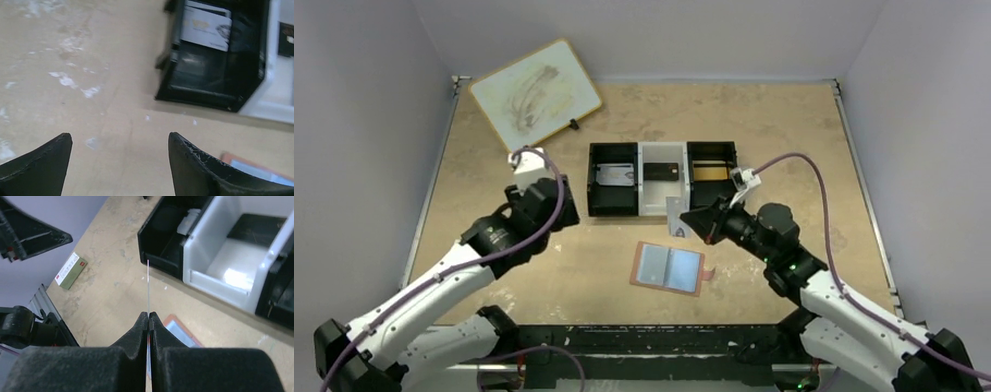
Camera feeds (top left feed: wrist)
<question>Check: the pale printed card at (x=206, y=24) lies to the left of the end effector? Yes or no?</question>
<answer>No.</answer>
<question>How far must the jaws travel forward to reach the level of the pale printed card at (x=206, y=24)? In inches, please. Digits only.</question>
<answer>9.0</answer>
